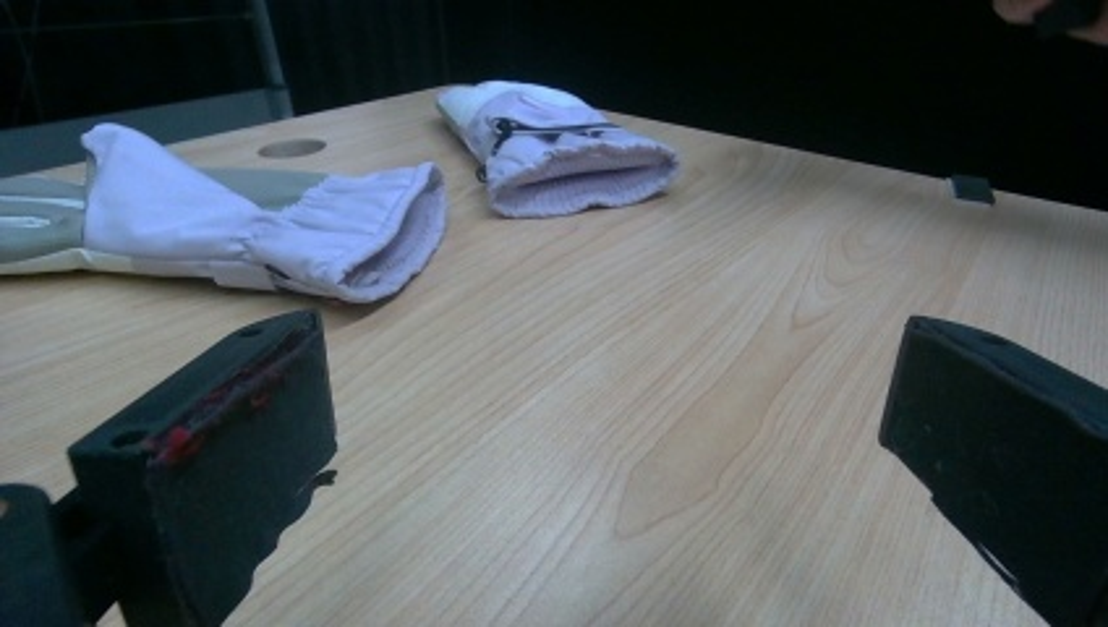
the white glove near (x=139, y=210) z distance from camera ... 10 inches
